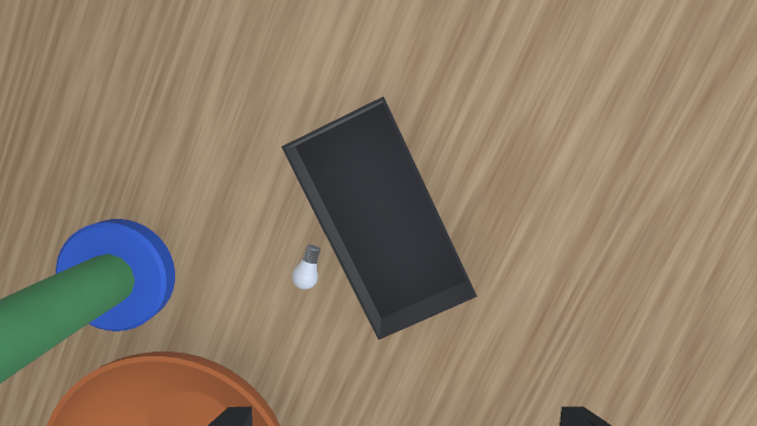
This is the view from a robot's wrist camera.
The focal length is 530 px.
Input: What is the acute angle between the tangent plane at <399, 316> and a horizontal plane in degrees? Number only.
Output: 89
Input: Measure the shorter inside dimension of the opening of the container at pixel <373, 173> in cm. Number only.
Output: 7.7
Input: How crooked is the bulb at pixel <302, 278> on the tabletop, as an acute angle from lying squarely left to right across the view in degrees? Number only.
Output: 72
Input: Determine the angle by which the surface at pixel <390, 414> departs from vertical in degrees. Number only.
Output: 90
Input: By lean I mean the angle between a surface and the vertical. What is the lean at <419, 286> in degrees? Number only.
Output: 90
